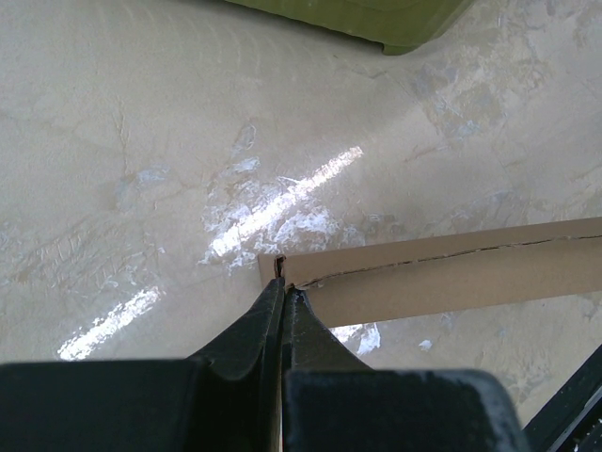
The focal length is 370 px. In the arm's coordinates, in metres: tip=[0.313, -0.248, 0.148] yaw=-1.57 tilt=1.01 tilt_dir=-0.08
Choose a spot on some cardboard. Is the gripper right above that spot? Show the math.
Cardboard: pixel (446, 273)
Going straight down, the gripper lands at: (269, 289)
Error right in the picture ≈ 0.070 m
Error up in the picture ≈ 0.007 m
Picture right, in the arm's axes = (cos(yaw), sin(yaw)) = (cos(-1.57), sin(-1.57)) = (0.001, -1.000)
Picture up, in the arm's axes = (-sin(yaw), cos(yaw)) = (1.000, 0.001)
Move = error right · picture right + error up · picture up = 0.070 · (0.001, -1.000) + 0.007 · (1.000, 0.001) = (0.007, -0.070) m
New position = tip + move = (0.313, -0.248) + (0.007, -0.070) = (0.320, -0.318) m
Length of the move = √(0.007² + (-0.070)²) = 0.070 m
Lined up (within 0.02 m)? 0.070 ≥ 0.02, so no
